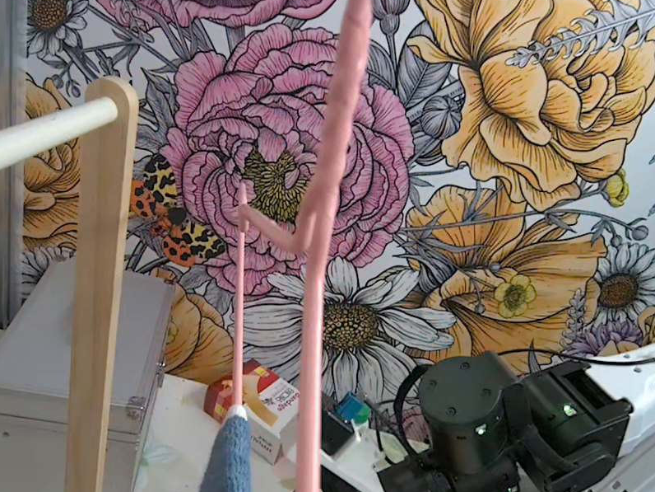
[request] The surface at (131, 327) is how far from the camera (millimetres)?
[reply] 630 mm
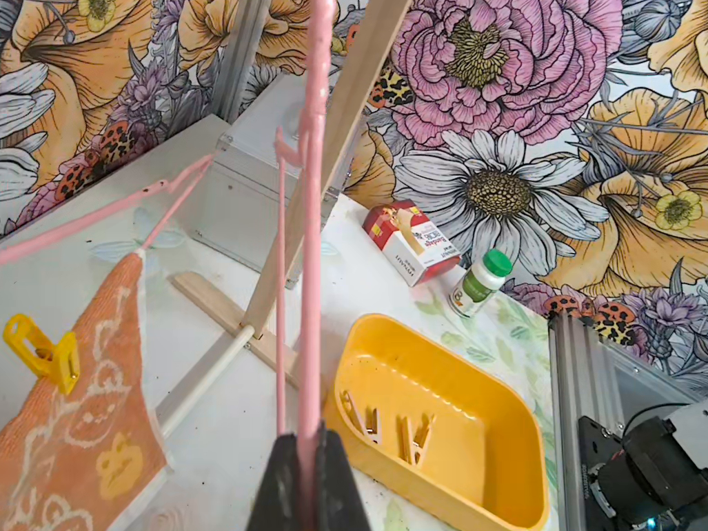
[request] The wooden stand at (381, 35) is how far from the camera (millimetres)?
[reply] 330 mm
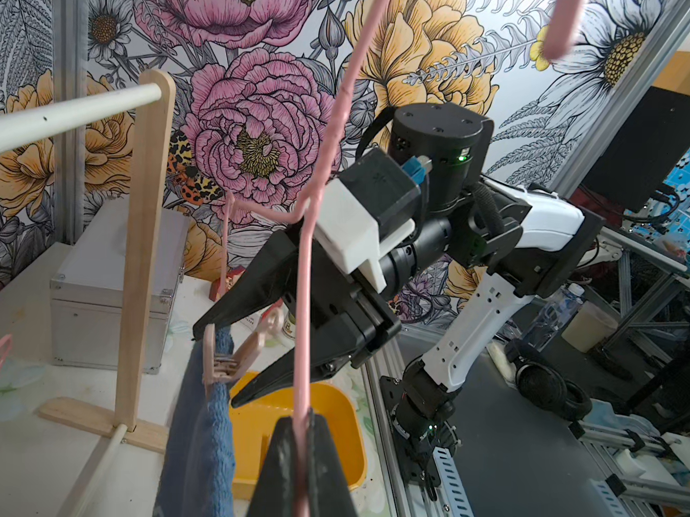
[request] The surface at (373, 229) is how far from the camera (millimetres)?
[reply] 149 mm
